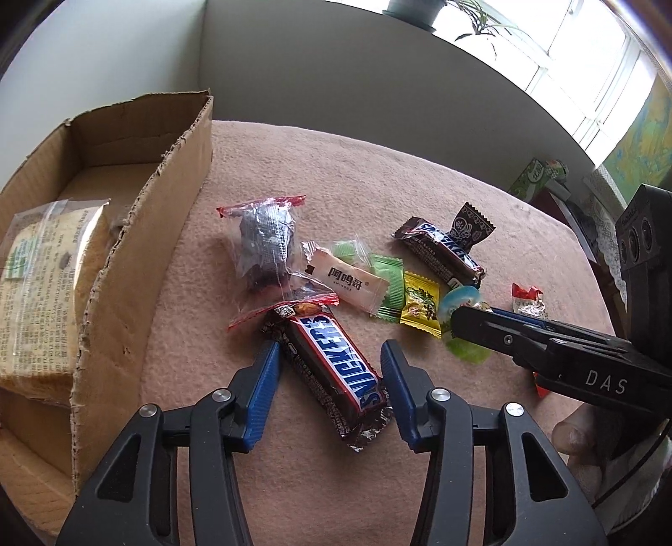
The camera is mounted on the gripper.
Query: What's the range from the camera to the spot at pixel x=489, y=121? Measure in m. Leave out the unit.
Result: 0.576
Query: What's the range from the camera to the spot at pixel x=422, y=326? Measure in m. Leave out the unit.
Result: 0.142
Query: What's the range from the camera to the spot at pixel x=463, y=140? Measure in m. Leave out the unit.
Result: 0.650
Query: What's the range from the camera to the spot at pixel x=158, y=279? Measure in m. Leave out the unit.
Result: 0.112
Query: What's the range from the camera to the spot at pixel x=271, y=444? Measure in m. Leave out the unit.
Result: 0.098
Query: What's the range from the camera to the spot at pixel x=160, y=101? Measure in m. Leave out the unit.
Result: 0.131
